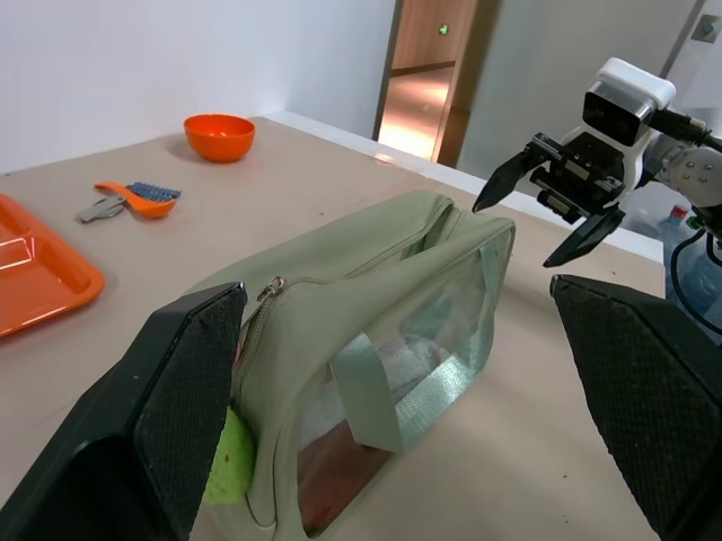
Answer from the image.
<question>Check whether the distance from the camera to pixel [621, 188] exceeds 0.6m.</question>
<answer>No.</answer>
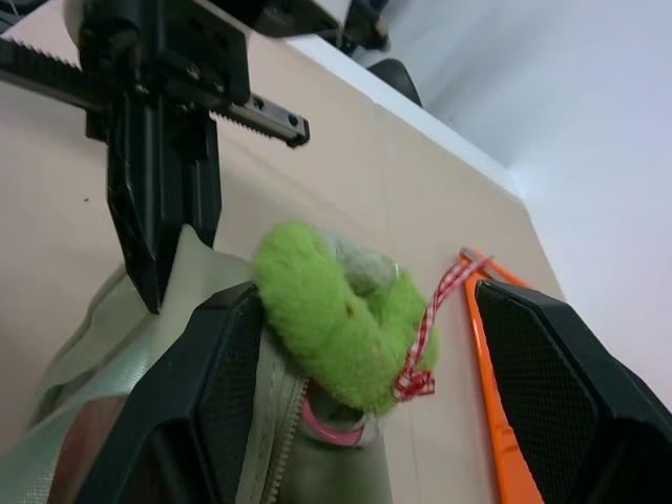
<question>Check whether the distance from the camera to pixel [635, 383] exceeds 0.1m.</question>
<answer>No.</answer>
